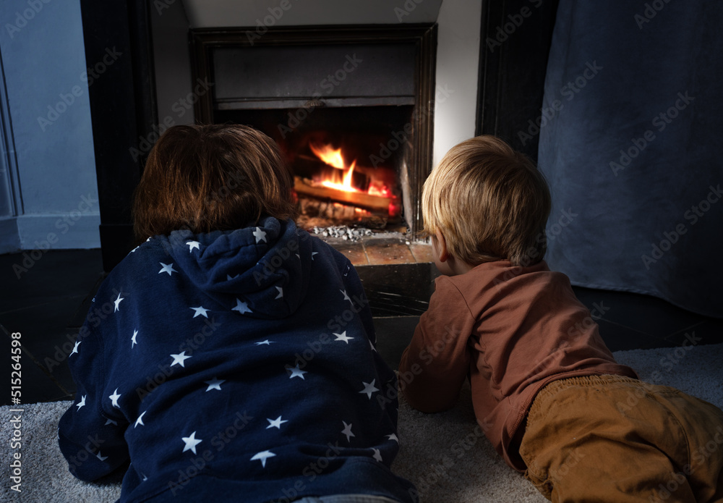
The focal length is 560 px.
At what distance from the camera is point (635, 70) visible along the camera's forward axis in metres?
1.70

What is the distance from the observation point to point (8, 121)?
224cm

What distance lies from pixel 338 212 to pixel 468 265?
160 cm

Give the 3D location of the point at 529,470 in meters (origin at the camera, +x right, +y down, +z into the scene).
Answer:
(0.28, 0.37, 0.95)

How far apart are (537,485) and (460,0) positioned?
1.62 metres

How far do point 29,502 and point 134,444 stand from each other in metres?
0.31

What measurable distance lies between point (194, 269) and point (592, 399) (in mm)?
630

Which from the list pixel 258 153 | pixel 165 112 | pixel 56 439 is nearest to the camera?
pixel 258 153

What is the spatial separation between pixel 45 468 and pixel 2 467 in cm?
7

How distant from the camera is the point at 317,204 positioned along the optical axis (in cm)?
268

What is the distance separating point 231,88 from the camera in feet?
7.22

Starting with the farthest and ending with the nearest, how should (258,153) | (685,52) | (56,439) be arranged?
1. (685,52)
2. (56,439)
3. (258,153)

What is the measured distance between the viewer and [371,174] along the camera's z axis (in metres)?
2.62

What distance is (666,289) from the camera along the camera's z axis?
1.78m

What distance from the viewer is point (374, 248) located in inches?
91.8

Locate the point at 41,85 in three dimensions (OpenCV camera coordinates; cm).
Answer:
(-128, -66, 224)

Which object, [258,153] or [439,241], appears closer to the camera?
[258,153]

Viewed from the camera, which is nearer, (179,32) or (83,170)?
(179,32)

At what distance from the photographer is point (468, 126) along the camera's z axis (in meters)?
2.04

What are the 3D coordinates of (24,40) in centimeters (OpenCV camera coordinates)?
(-132, -82, 219)

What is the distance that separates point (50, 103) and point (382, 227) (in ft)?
4.80

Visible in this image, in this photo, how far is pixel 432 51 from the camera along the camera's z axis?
2148 mm

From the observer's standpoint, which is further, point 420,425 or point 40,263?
point 40,263
